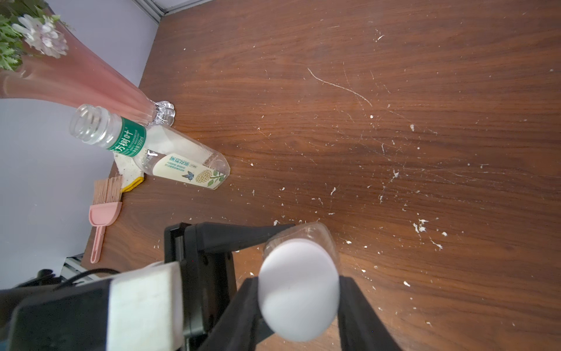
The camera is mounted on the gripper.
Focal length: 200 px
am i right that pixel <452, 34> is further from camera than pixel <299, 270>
yes

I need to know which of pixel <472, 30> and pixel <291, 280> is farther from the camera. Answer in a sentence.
Pixel <472, 30>, it's more distant.

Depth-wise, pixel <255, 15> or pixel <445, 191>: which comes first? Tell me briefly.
Pixel <445, 191>, it seems.

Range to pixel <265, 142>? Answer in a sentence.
That's 0.369 m.

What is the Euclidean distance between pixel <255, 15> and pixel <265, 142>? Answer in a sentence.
The distance is about 0.321 m.

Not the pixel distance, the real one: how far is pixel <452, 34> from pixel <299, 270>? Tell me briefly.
Around 0.399 m.

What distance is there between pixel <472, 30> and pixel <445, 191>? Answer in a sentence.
I'd say 0.232 m.

